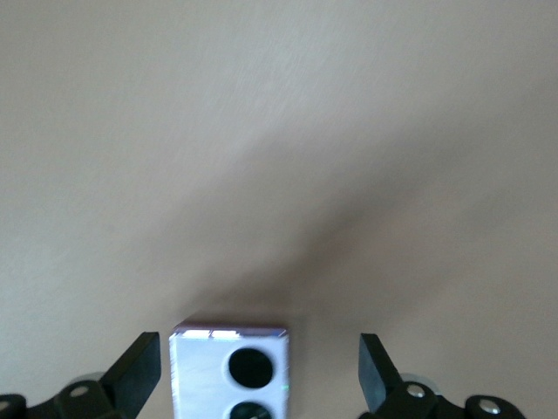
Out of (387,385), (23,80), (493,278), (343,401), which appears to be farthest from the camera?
(343,401)

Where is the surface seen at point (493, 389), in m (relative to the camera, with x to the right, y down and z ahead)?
(0.150, 0.125, 0.238)

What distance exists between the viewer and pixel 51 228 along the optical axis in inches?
8.43

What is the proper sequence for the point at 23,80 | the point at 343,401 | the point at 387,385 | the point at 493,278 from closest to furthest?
1. the point at 387,385
2. the point at 23,80
3. the point at 493,278
4. the point at 343,401

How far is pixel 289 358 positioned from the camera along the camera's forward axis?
234mm

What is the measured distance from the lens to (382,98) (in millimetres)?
197

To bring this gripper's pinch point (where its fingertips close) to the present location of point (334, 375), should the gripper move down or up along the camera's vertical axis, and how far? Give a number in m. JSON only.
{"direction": "down", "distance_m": 0.052}

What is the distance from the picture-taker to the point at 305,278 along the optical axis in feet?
0.726

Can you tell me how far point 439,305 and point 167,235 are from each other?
185mm

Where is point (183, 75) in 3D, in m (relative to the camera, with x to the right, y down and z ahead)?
(-0.057, -0.080, 0.195)

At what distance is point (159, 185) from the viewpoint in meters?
0.209

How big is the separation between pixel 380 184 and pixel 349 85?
0.061 metres

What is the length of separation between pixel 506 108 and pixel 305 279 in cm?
15.9

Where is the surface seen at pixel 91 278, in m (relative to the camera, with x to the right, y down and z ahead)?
(-0.125, 0.043, 0.222)

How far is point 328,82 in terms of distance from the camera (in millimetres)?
196

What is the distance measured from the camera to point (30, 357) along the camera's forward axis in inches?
9.20

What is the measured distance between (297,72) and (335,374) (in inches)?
7.88

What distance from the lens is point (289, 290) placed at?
22.3 cm

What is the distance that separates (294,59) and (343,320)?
6.59 inches

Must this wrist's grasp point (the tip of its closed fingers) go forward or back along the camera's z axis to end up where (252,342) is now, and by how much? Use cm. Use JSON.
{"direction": "forward", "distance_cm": 4.9}

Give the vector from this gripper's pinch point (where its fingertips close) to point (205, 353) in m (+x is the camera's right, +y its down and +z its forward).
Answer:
(-0.039, 0.028, 0.052)

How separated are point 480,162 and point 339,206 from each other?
0.294 ft

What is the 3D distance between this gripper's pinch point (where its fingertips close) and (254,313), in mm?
64

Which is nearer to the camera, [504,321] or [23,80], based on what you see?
[23,80]

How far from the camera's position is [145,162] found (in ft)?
0.675

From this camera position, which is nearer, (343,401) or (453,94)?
(453,94)

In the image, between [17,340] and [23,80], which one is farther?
[17,340]
